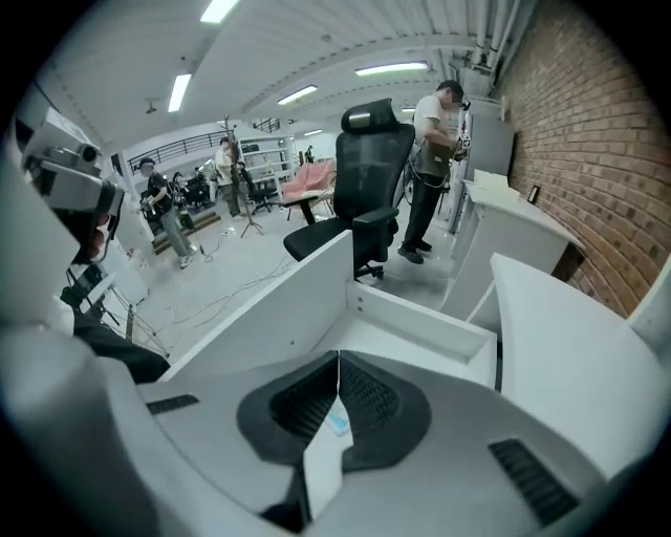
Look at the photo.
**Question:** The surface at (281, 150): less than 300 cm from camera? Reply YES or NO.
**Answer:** NO

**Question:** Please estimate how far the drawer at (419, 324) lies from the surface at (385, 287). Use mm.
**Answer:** roughly 944 mm

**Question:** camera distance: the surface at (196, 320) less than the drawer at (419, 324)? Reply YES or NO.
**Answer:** NO

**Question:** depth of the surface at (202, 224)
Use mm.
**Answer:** It's 2824 mm away.

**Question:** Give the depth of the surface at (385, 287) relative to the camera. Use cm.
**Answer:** The surface at (385, 287) sits about 118.9 cm away.

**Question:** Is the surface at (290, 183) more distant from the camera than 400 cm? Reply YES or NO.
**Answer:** NO

